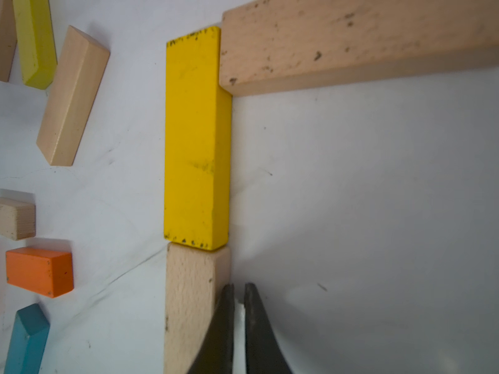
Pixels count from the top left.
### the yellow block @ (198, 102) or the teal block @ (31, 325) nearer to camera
yellow block

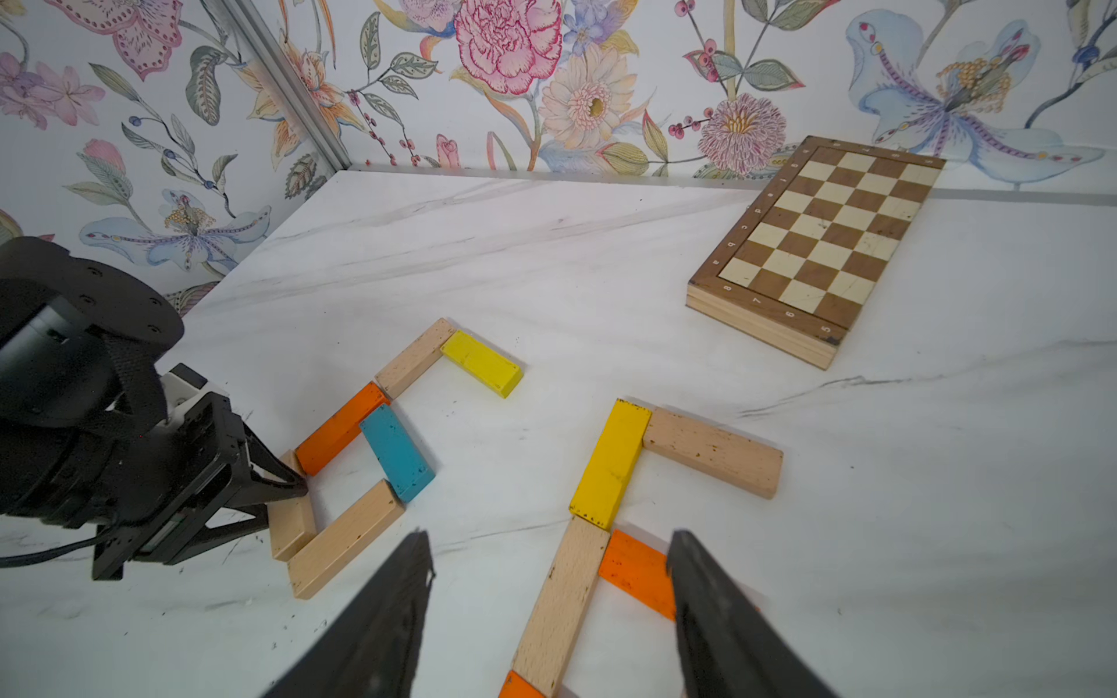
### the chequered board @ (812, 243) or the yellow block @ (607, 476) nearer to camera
yellow block

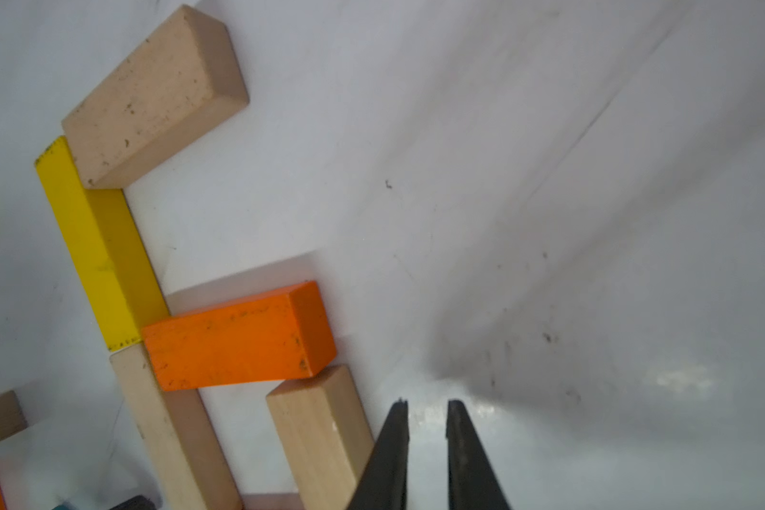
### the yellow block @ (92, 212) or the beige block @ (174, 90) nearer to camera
beige block

